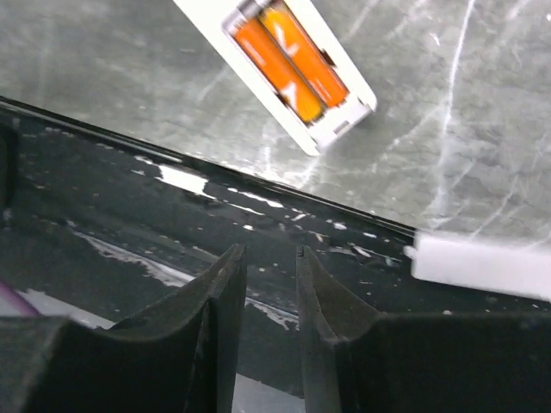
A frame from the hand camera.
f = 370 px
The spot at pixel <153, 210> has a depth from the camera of 0.231 metres.
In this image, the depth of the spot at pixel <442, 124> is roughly 0.177 metres.
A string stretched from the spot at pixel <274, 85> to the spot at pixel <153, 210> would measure 0.129 metres.
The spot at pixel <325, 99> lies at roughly 0.142 metres from the camera.
